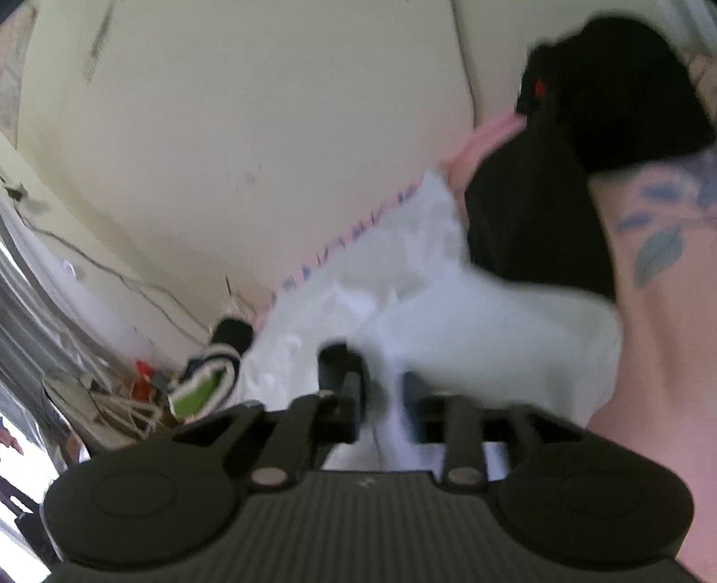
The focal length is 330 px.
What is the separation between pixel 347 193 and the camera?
58.7cm

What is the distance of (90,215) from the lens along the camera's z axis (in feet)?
2.376

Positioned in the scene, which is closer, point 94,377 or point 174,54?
point 174,54

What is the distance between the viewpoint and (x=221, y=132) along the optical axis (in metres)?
0.527

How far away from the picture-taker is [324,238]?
26.30 inches

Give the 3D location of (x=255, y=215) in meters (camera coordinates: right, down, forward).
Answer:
(-0.228, -0.169, 0.653)

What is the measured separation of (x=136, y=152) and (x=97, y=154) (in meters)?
0.153

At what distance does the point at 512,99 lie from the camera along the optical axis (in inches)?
16.06

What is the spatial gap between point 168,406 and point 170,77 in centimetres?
87.2

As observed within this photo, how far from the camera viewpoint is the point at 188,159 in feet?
1.888

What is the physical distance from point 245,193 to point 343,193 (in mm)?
202

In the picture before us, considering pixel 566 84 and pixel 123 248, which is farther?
pixel 123 248

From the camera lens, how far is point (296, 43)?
402 mm

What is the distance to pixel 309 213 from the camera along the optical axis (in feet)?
2.064

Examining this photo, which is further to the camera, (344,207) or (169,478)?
(344,207)

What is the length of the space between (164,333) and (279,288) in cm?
43.4

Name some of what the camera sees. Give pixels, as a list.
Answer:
- white garment [470, 323]

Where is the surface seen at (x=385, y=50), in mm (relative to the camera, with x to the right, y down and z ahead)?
(28, -364, 396)
